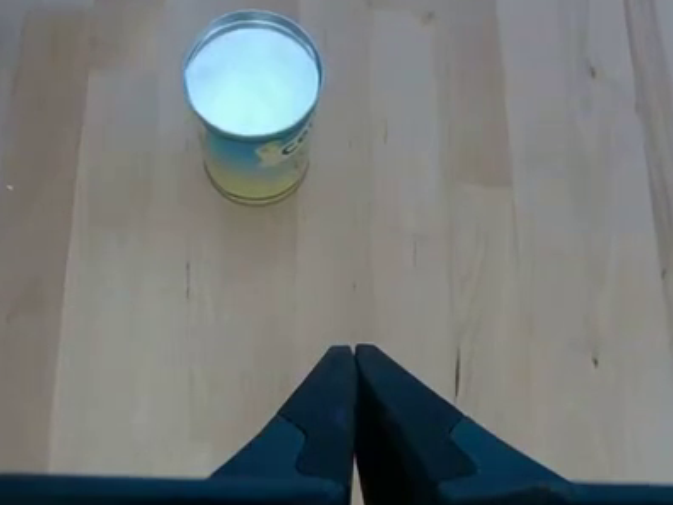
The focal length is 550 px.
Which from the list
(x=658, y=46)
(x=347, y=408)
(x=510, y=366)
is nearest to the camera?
(x=347, y=408)

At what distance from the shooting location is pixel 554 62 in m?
0.402

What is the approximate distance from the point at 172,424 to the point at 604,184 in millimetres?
318

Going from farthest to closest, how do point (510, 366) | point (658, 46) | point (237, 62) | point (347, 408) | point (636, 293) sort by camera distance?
point (658, 46), point (636, 293), point (510, 366), point (237, 62), point (347, 408)

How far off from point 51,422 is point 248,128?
8.00 inches

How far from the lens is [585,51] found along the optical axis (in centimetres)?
40.7

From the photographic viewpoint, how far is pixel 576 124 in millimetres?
391

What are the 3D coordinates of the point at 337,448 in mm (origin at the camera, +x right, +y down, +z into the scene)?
(0, 23, 64)

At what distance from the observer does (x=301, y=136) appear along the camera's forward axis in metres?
0.286

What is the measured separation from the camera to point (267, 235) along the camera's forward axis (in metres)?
0.345

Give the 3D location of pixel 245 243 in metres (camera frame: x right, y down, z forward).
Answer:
(-0.058, -0.005, 0.342)

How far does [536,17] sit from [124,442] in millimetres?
397

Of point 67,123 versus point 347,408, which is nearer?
point 347,408

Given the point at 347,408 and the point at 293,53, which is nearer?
the point at 347,408

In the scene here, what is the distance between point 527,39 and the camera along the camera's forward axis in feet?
1.325

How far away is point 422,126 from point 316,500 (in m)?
0.361

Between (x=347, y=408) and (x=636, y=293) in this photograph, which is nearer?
(x=347, y=408)

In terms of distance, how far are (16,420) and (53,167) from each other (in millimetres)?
157

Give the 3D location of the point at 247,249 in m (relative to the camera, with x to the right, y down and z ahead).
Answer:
(-0.057, -0.002, 0.341)

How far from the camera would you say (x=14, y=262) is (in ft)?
1.056

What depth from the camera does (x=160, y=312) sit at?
0.325m

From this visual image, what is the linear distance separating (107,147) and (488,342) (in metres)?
0.271

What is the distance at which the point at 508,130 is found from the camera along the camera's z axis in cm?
38.4
